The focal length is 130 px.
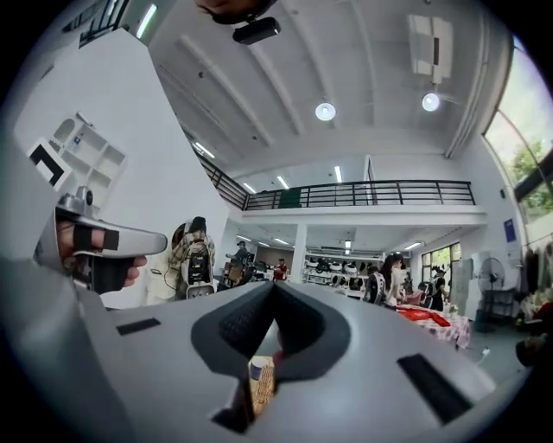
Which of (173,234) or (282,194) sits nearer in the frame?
(173,234)

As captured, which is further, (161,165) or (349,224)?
(349,224)

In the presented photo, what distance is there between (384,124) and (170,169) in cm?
588.0

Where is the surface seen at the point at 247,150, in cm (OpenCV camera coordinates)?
(-148.8, -339.4, 599.5)

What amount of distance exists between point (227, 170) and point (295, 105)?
4.767 meters

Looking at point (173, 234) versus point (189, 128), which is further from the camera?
point (189, 128)

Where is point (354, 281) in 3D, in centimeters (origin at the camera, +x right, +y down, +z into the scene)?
(198.7, 163.3, 287.5)

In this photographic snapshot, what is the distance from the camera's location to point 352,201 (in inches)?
126.95

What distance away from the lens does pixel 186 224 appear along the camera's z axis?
171.4 centimetres

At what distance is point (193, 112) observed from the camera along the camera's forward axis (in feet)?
13.514

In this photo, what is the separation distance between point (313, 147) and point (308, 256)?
3.888 meters

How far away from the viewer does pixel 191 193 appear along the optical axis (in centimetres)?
177.7

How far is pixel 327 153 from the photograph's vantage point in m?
4.139

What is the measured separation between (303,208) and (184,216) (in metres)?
2.832

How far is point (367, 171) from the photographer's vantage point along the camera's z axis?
4353 millimetres

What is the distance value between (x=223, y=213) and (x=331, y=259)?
2853mm

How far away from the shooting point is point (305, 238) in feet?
11.115

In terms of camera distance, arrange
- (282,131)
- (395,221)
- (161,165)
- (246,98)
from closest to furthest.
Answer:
(161,165), (395,221), (246,98), (282,131)

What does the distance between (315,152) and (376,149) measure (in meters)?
2.076

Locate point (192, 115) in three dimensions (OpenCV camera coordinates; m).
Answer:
(-3.748, -4.519, 4.241)

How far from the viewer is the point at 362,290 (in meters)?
2.692

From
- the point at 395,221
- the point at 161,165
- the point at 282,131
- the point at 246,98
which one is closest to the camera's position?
the point at 161,165

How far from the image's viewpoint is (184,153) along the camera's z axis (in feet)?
5.295
